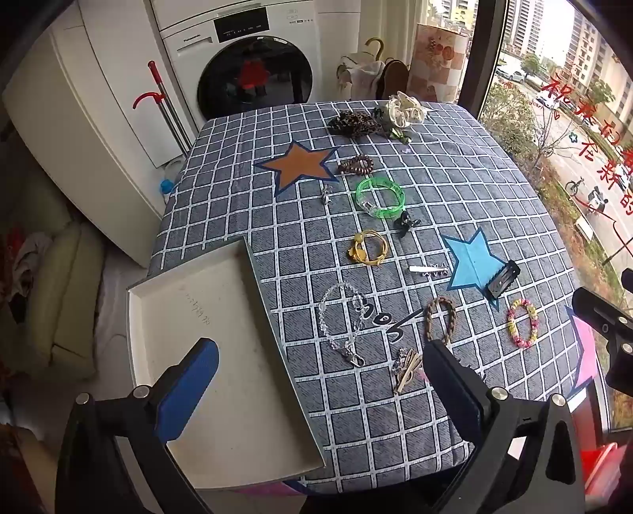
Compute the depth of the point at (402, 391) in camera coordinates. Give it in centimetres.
24.3 centimetres

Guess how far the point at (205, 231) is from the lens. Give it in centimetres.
36.6 centimetres

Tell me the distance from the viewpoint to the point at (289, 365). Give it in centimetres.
24.1 centimetres

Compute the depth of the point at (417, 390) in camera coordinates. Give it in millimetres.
241 millimetres

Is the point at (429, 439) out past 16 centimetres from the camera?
Yes

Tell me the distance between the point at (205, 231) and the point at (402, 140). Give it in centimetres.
42.1 centimetres

